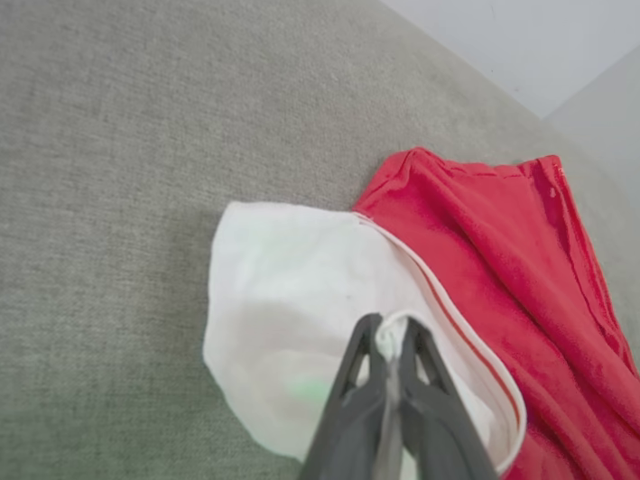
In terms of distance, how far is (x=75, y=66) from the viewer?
0.18m

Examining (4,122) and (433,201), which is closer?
(4,122)

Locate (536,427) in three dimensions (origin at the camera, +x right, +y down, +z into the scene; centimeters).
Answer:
(10.9, 9.5, 20.9)

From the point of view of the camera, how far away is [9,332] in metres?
0.13

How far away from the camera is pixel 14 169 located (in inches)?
5.86

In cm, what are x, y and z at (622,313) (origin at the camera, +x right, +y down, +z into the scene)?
(24.4, 6.0, 32.7)

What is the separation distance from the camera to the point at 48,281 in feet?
0.46

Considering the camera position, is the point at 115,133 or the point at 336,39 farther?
the point at 336,39

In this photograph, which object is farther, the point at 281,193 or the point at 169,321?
the point at 281,193

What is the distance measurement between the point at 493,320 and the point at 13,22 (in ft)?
0.77

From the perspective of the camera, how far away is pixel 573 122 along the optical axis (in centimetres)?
85.3

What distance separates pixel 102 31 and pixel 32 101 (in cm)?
4.7

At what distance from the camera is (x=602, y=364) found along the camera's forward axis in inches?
9.02

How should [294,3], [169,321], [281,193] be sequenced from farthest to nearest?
1. [294,3]
2. [281,193]
3. [169,321]

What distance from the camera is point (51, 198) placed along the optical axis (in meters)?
0.15

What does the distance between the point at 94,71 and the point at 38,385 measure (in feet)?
0.37

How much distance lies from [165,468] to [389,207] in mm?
143

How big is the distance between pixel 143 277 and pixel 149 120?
0.06m

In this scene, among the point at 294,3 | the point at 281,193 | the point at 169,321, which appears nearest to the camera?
the point at 169,321

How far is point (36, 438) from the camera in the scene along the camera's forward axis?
0.12 metres

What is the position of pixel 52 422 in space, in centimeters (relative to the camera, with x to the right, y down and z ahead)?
(-7.0, 4.9, 12.6)

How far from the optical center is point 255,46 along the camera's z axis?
0.23m

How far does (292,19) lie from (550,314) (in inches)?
8.67
